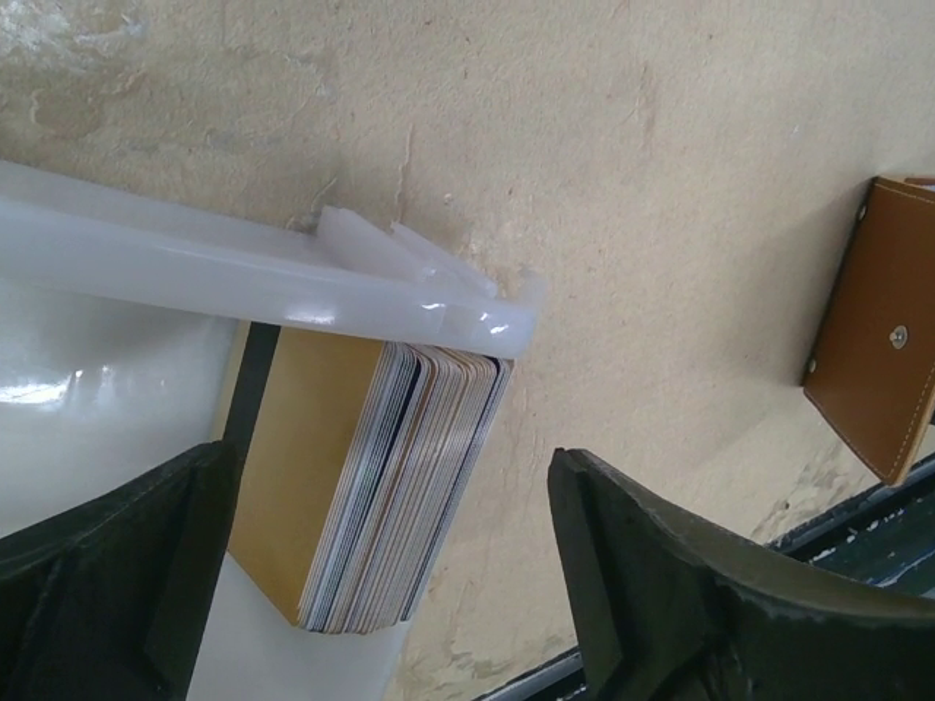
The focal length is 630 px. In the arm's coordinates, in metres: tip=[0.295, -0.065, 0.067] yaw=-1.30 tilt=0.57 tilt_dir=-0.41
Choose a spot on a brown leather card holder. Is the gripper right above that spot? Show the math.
Brown leather card holder: pixel (929, 237)
Going straight down, the gripper lands at: (392, 459)
Error right in the image ≈ 0.212 m
Error up in the image ≈ 0.035 m
Image right, in the arm's axes = (cos(yaw), sin(yaw)) = (cos(-1.30), sin(-1.30)) = (0.267, -0.964)
Image up, in the arm's axes = (-sin(yaw), cos(yaw)) = (0.964, 0.267)
Move = error right · image right + error up · image up = 0.212 · (0.267, -0.964) + 0.035 · (0.964, 0.267) = (0.090, -0.195) m
New position = tip + move = (0.295, -0.065) + (0.090, -0.195) = (0.385, -0.260) m
Distance to move = √(0.090² + (-0.195)²) = 0.215 m
Lined up (within 0.02 m)? 0.215 ≥ 0.02, so no
